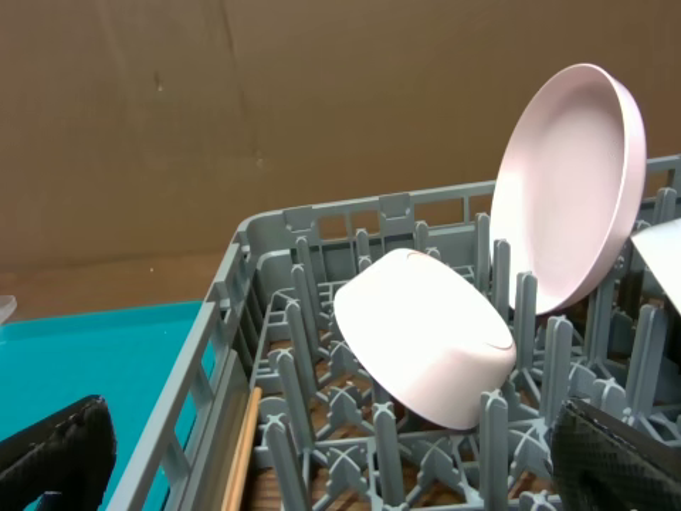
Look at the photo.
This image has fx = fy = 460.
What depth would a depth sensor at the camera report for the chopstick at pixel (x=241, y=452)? Around 290 millimetres.
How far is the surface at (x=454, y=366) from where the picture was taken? Around 242 millimetres.
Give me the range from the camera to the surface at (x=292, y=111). Around 562 millimetres.
